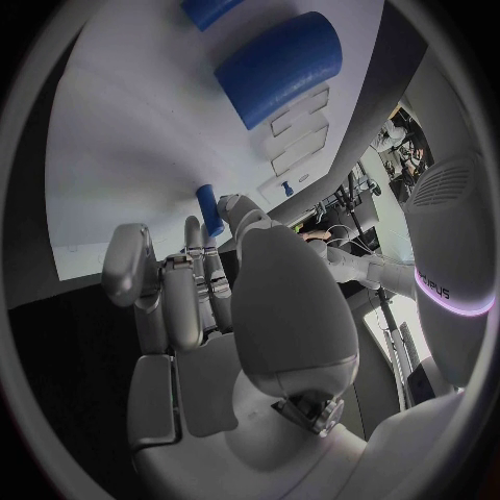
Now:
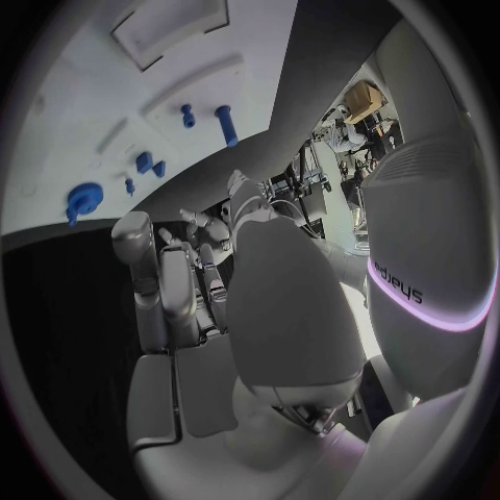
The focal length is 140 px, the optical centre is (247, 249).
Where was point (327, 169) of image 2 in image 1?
[374, 173]
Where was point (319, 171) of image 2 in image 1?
[366, 178]
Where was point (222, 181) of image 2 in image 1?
[287, 213]
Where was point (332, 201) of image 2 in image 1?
[383, 205]
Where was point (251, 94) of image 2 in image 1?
[320, 161]
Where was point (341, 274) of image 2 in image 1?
[394, 285]
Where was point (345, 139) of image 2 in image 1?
[385, 136]
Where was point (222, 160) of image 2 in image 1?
[292, 200]
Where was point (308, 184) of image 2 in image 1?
[357, 194]
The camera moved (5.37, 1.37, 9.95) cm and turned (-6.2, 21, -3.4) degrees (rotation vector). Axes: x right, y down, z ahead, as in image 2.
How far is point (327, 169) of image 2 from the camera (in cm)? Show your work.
Same point in image 1: (374, 173)
Lens distortion: too large to triangulate
Estimated depth ~ 288.8 cm
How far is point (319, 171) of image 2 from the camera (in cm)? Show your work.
Same point in image 1: (366, 178)
Lens distortion: too large to triangulate
Estimated depth ~ 137.2 cm
